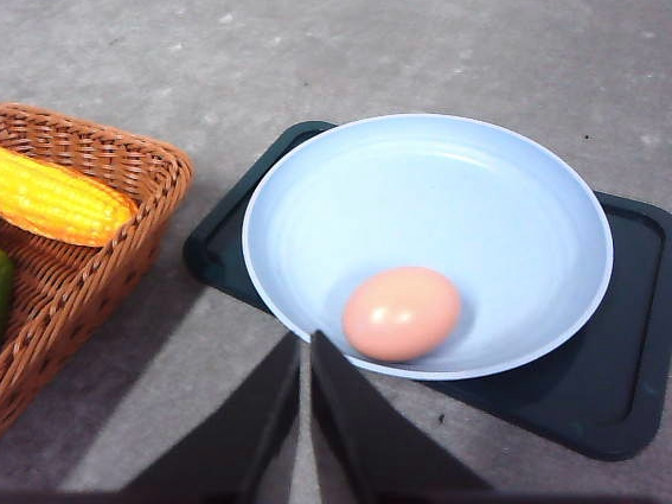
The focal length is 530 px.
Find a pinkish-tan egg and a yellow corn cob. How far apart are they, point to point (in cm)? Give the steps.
Pinkish-tan egg: at (403, 314), depth ≈ 24.5 cm
Yellow corn cob: at (37, 193), depth ≈ 32.1 cm
Offset across the image ≈ 21.2 cm
Depth offset = 32.1 - 24.5 = 7.6 cm
Distance = √(offset across the image² + depth offset²) = √(21.2² + 7.6²) = 22.5 cm
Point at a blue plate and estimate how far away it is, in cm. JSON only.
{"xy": [422, 196], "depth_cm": 34.3}
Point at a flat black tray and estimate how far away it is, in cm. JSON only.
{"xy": [625, 396], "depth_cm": 24.7}
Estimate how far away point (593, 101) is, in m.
0.407
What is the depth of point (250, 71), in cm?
49.1
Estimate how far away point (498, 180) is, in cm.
33.9
